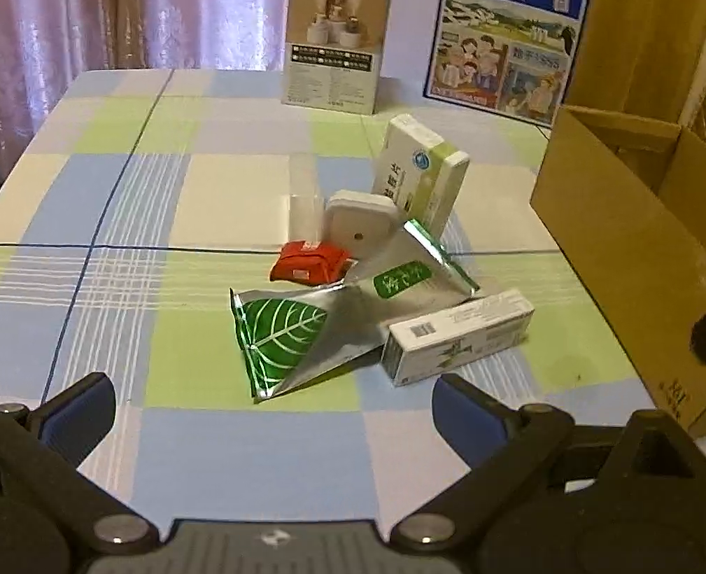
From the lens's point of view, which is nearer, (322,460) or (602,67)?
(322,460)

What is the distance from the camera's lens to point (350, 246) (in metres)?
0.453

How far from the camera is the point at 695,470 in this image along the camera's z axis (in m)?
0.073

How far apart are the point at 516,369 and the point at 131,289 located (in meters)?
0.314

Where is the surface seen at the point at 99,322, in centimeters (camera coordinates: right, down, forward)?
(-19.2, 2.9, 36.1)

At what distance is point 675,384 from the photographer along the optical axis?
34.7 cm

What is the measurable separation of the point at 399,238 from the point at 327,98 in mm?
342

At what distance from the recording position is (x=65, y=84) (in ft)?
4.494

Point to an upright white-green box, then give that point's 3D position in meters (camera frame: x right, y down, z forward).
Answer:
(418, 185), at (0.054, -0.081, 0.416)

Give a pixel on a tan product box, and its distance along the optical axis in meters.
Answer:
[338, 42], 0.619 meters

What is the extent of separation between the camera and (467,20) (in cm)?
67.3

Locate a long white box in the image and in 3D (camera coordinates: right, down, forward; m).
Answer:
(460, 336), at (0.076, 0.035, 0.361)

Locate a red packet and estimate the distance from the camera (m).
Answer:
(310, 261), 0.424 m

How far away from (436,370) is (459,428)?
0.856 ft

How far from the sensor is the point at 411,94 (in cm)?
77.5

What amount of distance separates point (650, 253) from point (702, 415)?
0.450ft

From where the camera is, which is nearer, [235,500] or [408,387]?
[235,500]

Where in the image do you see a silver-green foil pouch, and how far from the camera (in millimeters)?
(320, 325), 348 millimeters

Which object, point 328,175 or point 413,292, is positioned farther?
point 328,175

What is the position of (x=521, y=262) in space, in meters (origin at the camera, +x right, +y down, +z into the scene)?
(0.169, -0.023, 0.500)

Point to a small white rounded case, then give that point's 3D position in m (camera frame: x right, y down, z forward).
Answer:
(359,227), at (0.006, -0.050, 0.439)

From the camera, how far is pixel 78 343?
0.343 m

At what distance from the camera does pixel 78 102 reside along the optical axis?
0.632 metres
